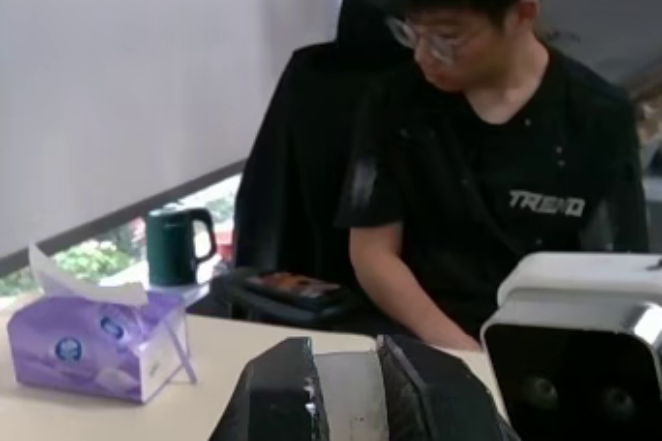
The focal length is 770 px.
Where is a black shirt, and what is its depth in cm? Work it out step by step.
Pixel: (484, 196)
Edges: (340, 212), (640, 179)
Span in pixels = sqrt((640 - 340)^2 + (212 - 179)^2) = 302 px
Actual span ≈ 41.8 cm
Distance = focal length * actual span / span in pixels = 770 * 41.8 / 302 = 106.6 cm
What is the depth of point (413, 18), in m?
0.959
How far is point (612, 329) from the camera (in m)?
0.156
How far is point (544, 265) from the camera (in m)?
0.181
